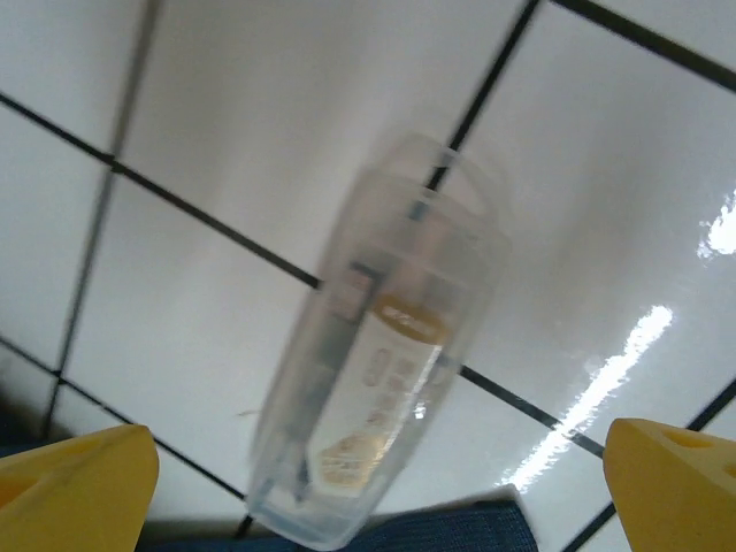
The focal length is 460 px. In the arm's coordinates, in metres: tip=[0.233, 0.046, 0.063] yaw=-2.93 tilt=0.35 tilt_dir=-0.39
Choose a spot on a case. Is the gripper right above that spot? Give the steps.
Case: pixel (380, 357)
Going straight down, the gripper lands at: (412, 371)
Offset right in the picture ≈ -0.010 m
Offset up in the picture ≈ 0.002 m
Picture right, in the arm's axes = (cos(yaw), sin(yaw)) = (cos(-2.93), sin(-2.93)) = (-0.978, -0.210)
Picture up, in the arm's axes = (-sin(yaw), cos(yaw)) = (0.210, -0.978)
Move = offset right × picture right + offset up × picture up = -0.010 × (-0.978, -0.210) + 0.002 × (0.210, -0.978) = (0.010, 0.000) m
Target = tip + move = (0.233, 0.046) + (0.010, 0.000) = (0.243, 0.046) m
Length of the move = √(0.010² + 0.000²) = 0.010 m
Lined up (within 0.02 m)? 0.010 < 0.02, so yes
